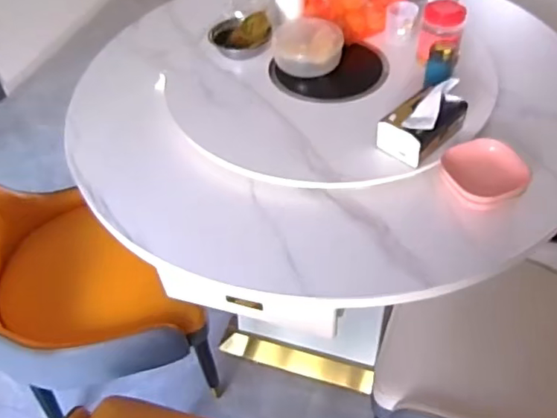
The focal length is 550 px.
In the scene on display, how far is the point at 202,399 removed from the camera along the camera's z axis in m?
1.66

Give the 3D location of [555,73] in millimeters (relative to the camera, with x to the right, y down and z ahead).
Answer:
(674, -330, 1325)

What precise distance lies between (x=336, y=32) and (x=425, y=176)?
1.323 feet

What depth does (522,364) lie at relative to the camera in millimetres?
1214

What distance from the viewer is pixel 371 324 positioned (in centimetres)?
147.4

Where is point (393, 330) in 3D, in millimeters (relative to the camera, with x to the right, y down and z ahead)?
(262, 276, 1247)

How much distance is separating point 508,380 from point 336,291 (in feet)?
1.84

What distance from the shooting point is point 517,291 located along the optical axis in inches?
49.23

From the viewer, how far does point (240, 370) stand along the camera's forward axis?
68.37 inches

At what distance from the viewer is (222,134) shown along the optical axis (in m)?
1.17

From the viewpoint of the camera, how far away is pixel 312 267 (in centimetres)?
94.9

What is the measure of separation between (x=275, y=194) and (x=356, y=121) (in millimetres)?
290

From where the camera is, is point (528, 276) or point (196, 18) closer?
point (528, 276)

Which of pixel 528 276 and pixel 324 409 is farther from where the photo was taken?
pixel 324 409

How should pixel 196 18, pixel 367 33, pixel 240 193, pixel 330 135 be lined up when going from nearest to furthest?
1. pixel 240 193
2. pixel 330 135
3. pixel 367 33
4. pixel 196 18

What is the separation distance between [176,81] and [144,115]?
13.8 cm

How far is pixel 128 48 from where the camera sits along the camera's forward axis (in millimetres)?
1420

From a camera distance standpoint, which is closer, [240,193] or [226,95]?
[240,193]

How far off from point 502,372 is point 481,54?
2.353ft

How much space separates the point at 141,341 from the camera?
1308 mm

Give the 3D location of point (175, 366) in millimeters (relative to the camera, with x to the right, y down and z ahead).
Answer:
(-320, 491, 1729)

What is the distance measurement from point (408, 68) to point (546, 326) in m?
0.67

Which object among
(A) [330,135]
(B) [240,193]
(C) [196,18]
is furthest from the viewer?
(C) [196,18]
